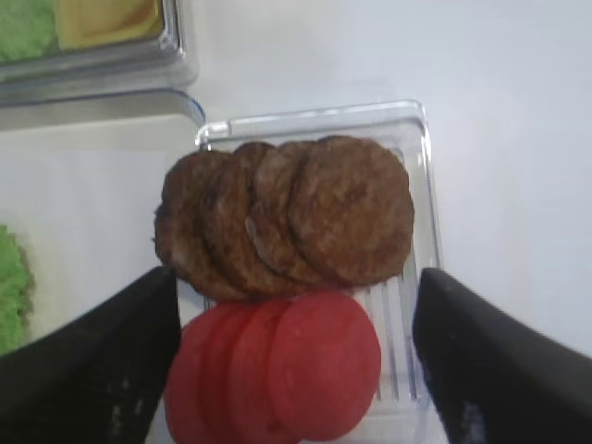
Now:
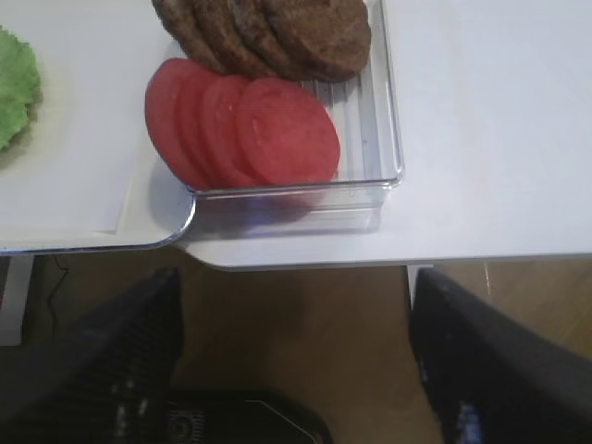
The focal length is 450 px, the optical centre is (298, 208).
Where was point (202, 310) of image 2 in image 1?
hidden
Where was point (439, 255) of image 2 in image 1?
out of view
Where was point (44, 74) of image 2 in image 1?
[31, 247]
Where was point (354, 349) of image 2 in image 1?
hidden
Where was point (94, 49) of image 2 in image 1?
[85, 213]
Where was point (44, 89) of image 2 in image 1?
[35, 270]
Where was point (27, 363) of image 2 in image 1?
on the gripper
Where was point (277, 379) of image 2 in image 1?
hidden
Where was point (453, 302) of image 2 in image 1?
on the gripper
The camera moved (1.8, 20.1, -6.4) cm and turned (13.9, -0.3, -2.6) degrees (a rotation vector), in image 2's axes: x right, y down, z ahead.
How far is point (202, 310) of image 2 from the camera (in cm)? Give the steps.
Same point in image 1: hidden, so can't triangulate
Depth ≈ 110.5 cm
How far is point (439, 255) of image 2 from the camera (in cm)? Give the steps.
Same point in image 1: out of view, so can't triangulate
Depth ≈ 29.6 cm
